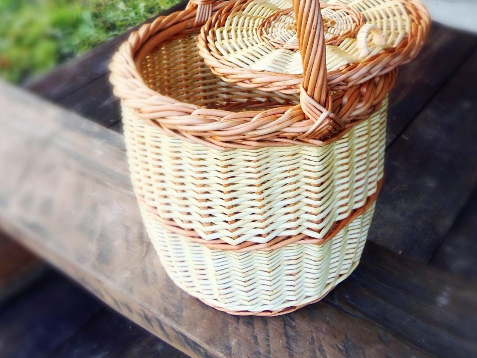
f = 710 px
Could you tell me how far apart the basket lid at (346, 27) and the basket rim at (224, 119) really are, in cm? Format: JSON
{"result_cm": 20.4}

